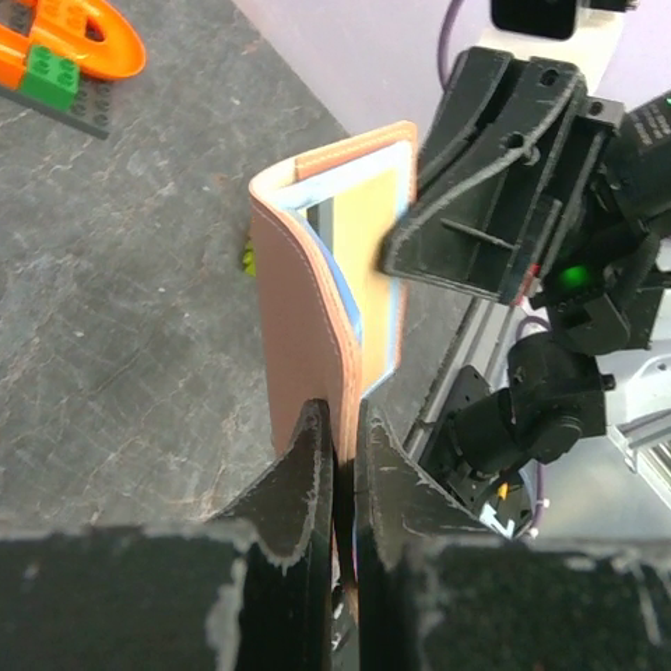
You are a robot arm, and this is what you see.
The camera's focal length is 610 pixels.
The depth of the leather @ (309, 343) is 13 cm.
